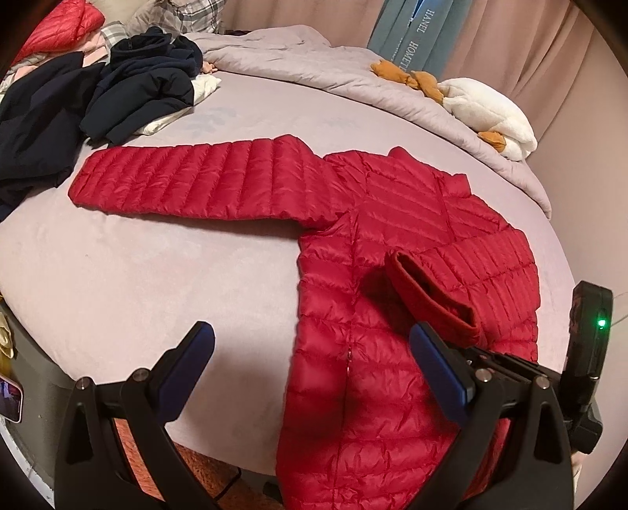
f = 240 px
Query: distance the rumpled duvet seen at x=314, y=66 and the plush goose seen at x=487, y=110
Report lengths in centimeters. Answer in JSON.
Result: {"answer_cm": 62.6}
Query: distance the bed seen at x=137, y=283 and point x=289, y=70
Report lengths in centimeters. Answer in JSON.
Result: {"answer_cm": 68.7}
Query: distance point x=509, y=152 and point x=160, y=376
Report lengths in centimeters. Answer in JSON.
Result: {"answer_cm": 106.0}
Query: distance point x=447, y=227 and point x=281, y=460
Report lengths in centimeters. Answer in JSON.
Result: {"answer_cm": 36.6}
